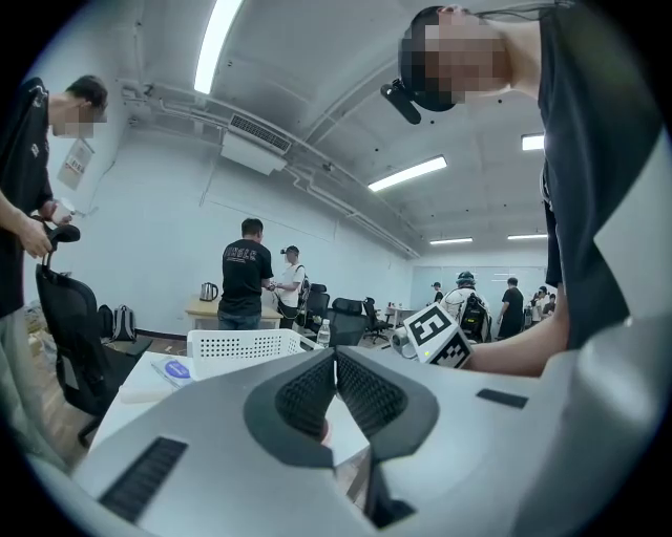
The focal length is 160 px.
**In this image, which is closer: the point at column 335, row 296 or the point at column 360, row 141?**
the point at column 360, row 141

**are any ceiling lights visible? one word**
Yes

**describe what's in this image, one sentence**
A fisheye view past dark gripper jaws shows a white table with a white perforated basket, a person in a dark shirt leaning in on the right, and several other people standing around a white-walled room.

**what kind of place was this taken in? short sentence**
It's an indoor office-like room with white walls, tables and black office chairs.

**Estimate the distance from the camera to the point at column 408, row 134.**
roughly 200 cm

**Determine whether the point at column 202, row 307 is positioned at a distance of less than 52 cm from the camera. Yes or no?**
no

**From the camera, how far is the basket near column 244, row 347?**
roughly 46 cm

